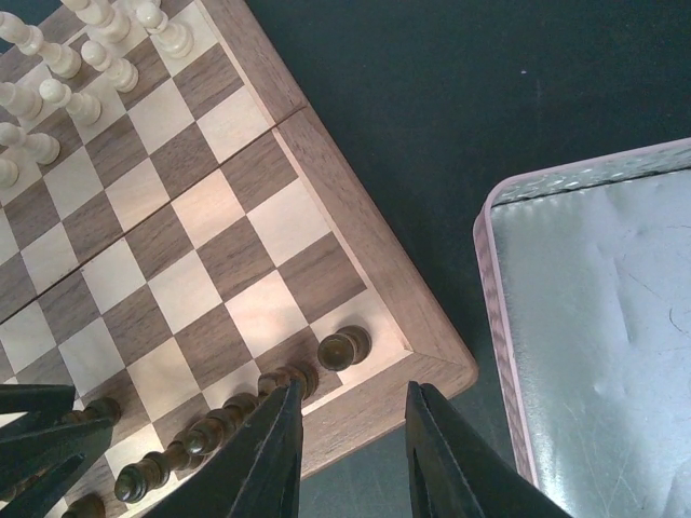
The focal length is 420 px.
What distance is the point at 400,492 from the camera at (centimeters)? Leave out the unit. 19.4
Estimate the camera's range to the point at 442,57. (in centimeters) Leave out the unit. 21.0
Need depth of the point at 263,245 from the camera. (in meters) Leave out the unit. 0.195
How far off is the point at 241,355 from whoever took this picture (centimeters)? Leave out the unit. 19.3
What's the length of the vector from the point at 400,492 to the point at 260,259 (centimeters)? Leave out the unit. 12.6
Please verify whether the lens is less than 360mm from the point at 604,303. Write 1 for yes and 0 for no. 1
